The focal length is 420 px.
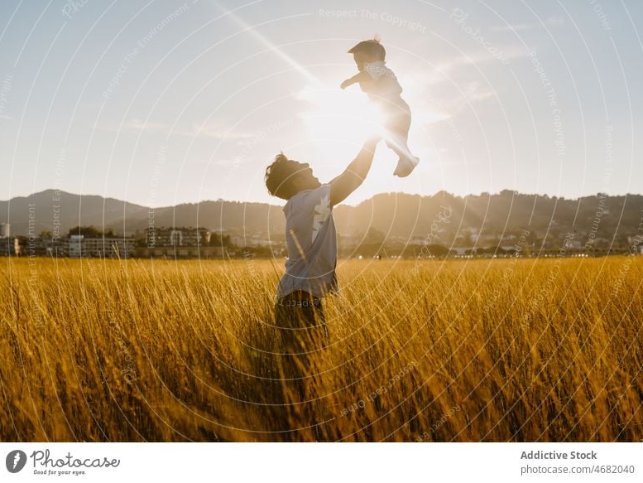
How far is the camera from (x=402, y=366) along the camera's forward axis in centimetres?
298

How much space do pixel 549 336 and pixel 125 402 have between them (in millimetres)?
3297

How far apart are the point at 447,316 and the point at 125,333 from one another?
9.22 ft

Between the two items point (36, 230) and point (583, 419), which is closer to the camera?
point (583, 419)

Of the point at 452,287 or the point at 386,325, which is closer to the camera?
the point at 386,325

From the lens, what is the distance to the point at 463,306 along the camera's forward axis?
4094 mm

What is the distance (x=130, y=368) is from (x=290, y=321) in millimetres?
1237

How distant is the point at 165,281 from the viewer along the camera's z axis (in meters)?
6.30

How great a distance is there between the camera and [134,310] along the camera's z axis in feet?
13.1

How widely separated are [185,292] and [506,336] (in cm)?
372

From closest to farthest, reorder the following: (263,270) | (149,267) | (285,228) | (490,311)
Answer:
(285,228)
(490,311)
(263,270)
(149,267)

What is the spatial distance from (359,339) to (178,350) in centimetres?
142

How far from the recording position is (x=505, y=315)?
3.90 metres

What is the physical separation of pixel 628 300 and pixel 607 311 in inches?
20.3

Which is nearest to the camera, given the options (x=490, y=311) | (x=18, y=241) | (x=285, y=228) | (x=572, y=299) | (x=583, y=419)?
(x=583, y=419)

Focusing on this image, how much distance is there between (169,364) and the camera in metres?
3.08

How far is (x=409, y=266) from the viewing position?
39.5 feet

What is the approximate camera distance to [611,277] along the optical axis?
5891mm

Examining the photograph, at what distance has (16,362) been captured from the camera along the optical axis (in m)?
3.10

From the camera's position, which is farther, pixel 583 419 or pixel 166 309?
pixel 166 309

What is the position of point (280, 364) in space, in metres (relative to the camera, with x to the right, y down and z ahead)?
(-0.30, 0.90, 3.10)

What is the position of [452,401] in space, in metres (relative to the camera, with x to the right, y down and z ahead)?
(0.84, 1.03, 2.71)

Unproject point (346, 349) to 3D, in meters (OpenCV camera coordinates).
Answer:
(0.19, 0.81, 3.18)
